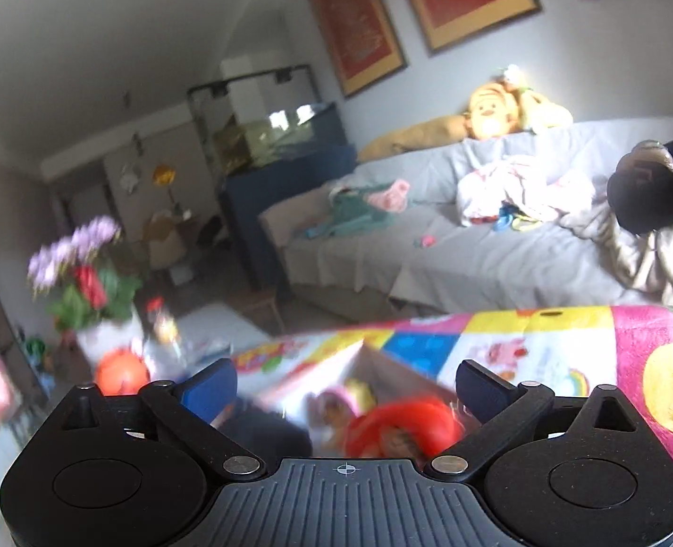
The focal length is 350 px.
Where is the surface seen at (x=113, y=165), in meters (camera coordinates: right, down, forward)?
(-3.267, -1.577, 4.228)

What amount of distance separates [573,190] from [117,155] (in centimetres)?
534.5

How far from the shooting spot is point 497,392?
100 millimetres

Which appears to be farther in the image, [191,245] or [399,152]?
[191,245]

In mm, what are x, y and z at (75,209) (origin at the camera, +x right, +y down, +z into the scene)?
(-3922, -961, 4176)

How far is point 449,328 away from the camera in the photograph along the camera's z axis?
44.9 cm

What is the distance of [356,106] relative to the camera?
7.067ft

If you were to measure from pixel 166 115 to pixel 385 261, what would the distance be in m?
4.531

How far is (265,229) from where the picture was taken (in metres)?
2.029

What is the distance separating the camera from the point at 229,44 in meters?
2.745

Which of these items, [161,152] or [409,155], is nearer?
[409,155]

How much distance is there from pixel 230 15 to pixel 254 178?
1791 mm

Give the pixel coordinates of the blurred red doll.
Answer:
[402, 430]

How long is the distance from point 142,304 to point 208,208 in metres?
3.142

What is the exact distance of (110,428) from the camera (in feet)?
0.207

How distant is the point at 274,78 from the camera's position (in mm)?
2301

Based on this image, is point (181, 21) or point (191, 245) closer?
point (181, 21)

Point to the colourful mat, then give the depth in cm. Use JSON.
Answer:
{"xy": [556, 338], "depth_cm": 33.7}

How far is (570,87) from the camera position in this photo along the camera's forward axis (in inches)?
37.95
